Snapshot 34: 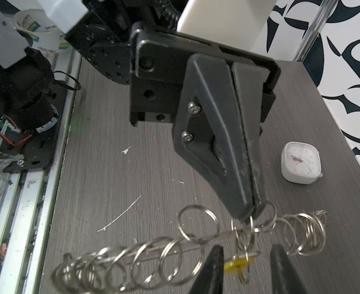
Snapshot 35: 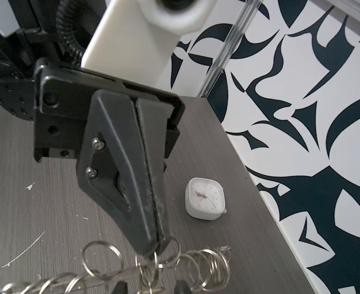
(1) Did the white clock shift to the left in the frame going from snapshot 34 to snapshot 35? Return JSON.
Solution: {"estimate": "yes"}
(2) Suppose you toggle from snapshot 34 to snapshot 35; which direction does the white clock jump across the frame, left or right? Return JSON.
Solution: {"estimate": "left"}
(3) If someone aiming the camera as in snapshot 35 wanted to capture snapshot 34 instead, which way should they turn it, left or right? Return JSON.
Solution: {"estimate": "left"}
